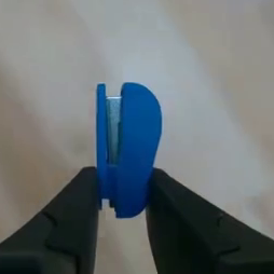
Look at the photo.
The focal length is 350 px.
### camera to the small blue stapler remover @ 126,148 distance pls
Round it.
10 centimeters

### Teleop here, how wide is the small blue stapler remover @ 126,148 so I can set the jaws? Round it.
2 centimeters

